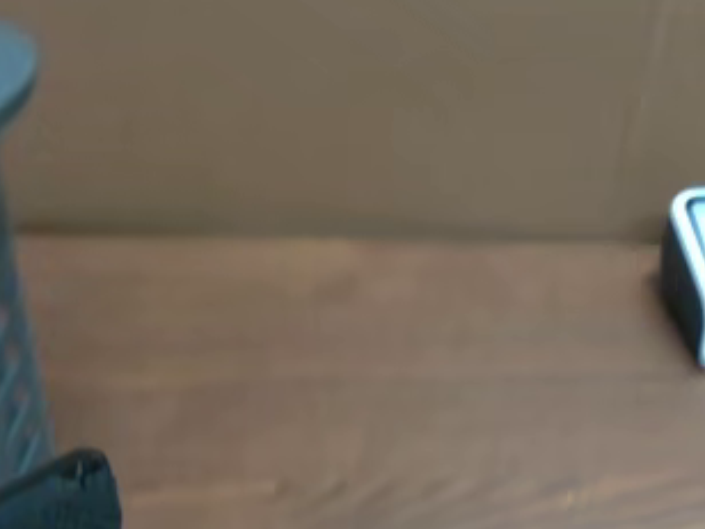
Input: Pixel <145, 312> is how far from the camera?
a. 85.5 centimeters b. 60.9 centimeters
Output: b
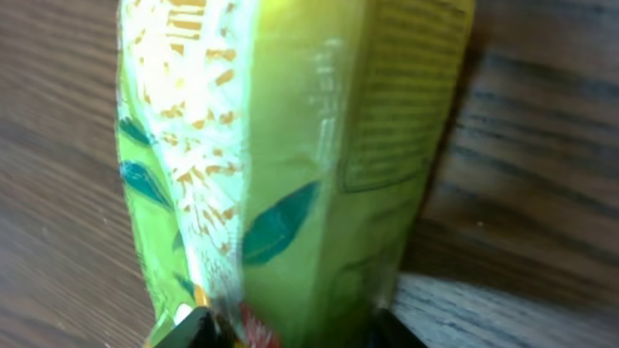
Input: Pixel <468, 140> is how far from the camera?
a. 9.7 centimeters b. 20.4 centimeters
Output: a
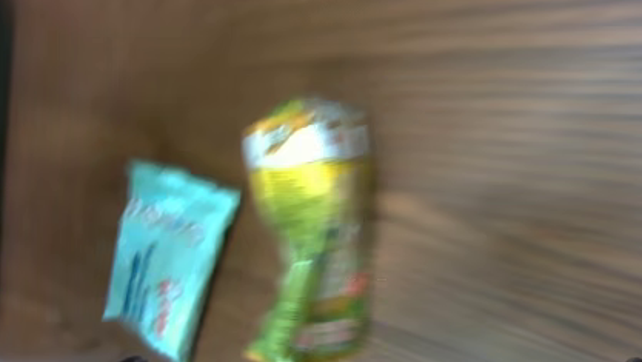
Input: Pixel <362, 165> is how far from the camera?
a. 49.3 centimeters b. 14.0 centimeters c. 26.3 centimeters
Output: c
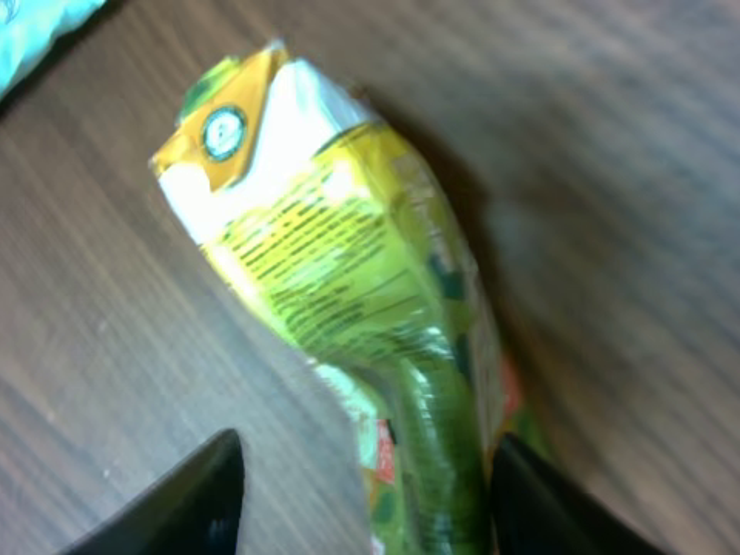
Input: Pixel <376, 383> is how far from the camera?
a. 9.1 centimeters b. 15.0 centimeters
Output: a
